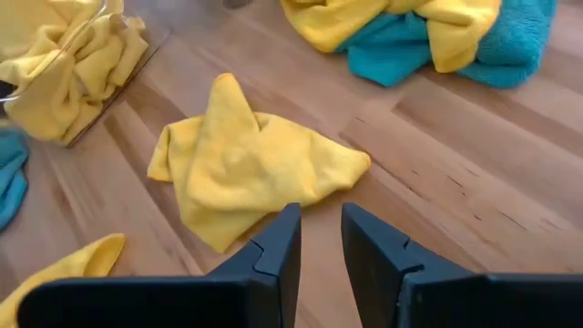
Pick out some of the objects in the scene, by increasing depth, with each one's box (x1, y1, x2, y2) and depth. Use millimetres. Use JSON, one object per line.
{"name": "yellow cloth", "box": [281, 0, 501, 72], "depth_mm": 229}
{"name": "yellow cloth", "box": [148, 74, 370, 252], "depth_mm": 261}
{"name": "teal cloth", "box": [336, 0, 556, 87], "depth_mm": 270}
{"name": "yellow cloth", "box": [0, 234, 125, 328], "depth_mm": 294}
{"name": "yellow cloth", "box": [0, 0, 148, 145], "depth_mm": 341}
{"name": "teal cloth", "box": [0, 130, 28, 231], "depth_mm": 409}

